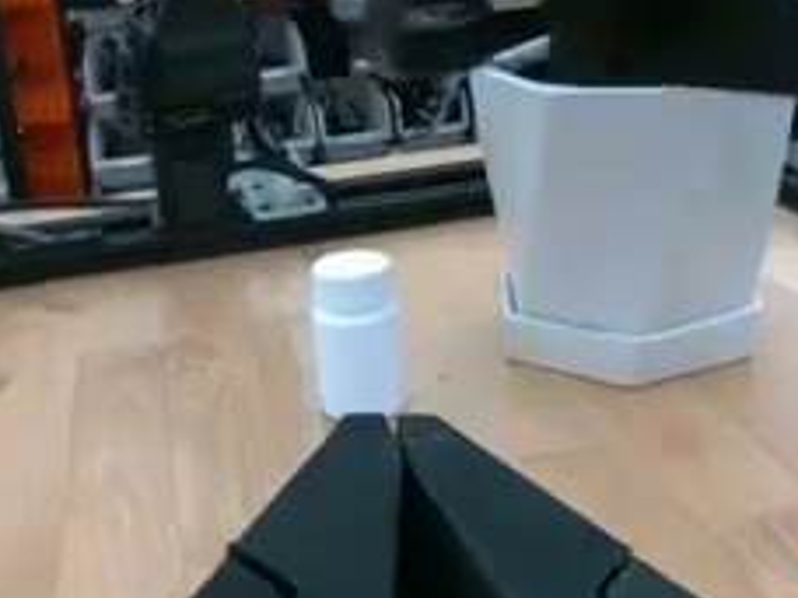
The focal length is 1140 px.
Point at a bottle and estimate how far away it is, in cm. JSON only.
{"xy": [351, 278], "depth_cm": 49.5}
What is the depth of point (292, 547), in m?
0.074
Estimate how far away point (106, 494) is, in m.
0.477
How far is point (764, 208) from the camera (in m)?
0.504
